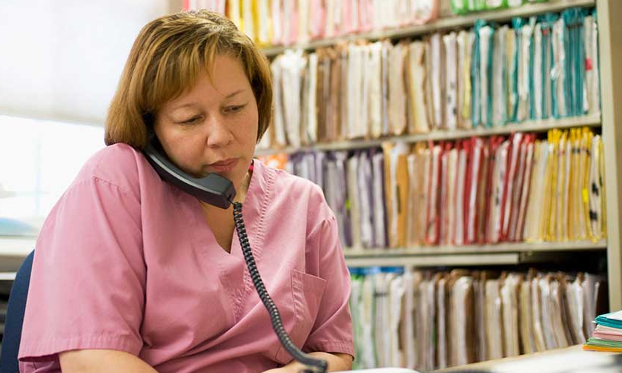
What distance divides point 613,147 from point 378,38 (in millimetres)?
1010

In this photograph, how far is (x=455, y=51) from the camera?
283 centimetres

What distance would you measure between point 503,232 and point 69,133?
6.17 feet

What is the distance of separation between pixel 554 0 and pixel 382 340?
1.40 metres

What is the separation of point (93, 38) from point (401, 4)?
138 centimetres

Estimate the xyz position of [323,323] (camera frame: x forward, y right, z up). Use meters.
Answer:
(1.52, 0.03, -0.28)

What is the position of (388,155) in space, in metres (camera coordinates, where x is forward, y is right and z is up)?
(2.92, 0.30, 0.12)

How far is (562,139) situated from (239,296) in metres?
1.69

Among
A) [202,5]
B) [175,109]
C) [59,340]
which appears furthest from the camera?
[202,5]

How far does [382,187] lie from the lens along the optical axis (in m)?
2.93

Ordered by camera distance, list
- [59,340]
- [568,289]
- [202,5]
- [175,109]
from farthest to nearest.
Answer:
[202,5], [568,289], [175,109], [59,340]

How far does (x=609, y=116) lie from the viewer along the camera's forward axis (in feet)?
8.31

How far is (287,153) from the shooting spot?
3.15 m

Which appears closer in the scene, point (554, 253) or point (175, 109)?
point (175, 109)

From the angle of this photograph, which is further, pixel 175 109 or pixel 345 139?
pixel 345 139

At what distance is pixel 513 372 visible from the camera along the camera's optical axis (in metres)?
0.79

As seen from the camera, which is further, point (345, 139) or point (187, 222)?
point (345, 139)

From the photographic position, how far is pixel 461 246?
2.80 meters

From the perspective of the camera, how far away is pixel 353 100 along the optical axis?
3.00 meters

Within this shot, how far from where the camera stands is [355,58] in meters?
2.99

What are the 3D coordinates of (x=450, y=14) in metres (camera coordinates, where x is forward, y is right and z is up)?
(2.89, 0.53, 0.66)

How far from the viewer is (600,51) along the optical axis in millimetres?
2575

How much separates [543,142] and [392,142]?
568mm
